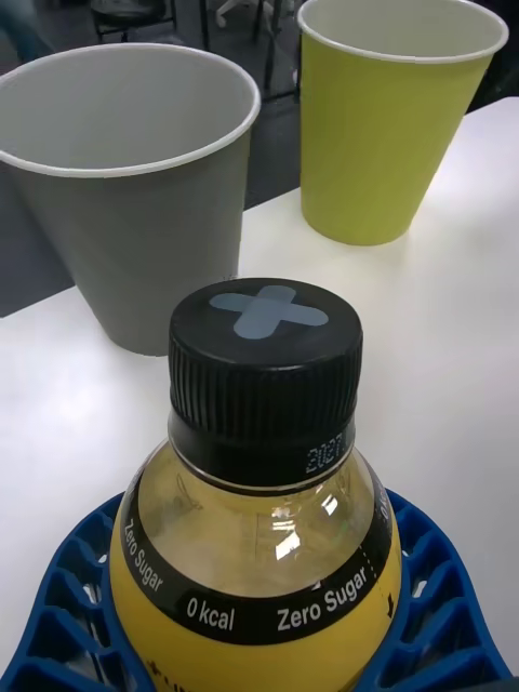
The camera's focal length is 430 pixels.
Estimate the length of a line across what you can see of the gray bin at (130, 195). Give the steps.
Real size ≈ 28.5 cm
Opposite edges: (130, 43), (130, 350)
Apparent size = 350 - 43 = 307 px
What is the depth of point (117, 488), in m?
0.373
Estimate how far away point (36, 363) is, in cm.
44.6
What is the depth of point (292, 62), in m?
2.740
